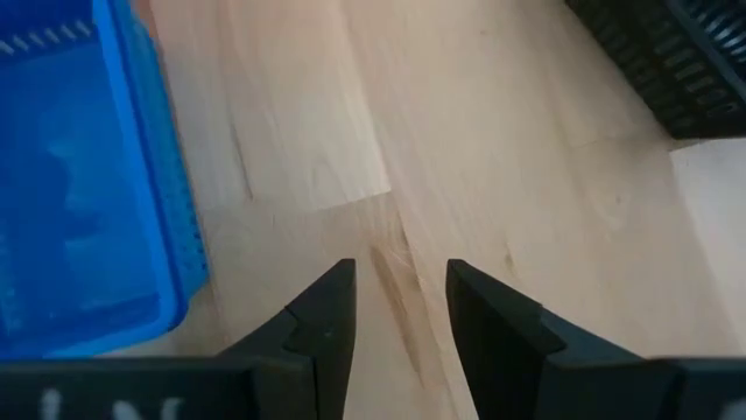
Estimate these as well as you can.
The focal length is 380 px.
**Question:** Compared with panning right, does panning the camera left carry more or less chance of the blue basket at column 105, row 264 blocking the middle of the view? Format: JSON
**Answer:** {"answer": "more"}

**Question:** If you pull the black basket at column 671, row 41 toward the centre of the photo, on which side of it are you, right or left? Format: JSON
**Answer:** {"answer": "left"}

